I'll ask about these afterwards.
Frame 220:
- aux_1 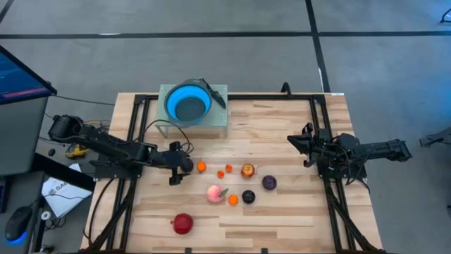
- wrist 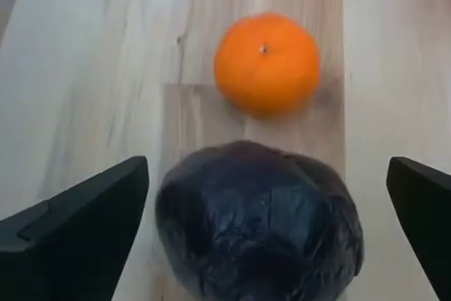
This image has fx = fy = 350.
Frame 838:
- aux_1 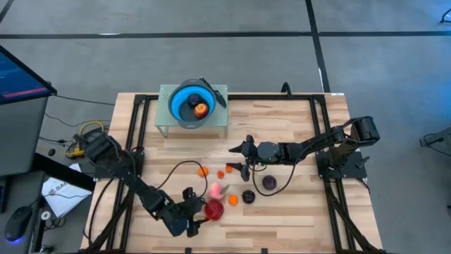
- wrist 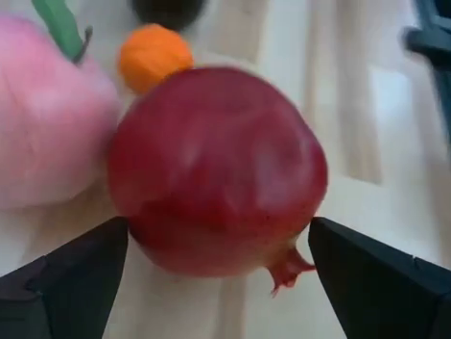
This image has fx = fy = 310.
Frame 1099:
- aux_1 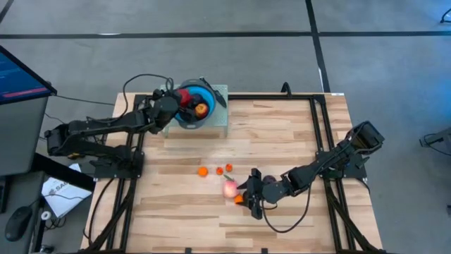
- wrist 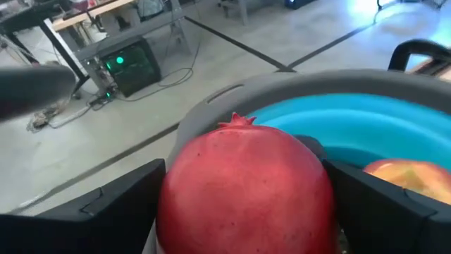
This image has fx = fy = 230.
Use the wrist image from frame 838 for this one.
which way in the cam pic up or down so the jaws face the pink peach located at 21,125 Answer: up
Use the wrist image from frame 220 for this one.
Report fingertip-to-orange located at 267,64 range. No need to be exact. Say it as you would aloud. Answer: two inches
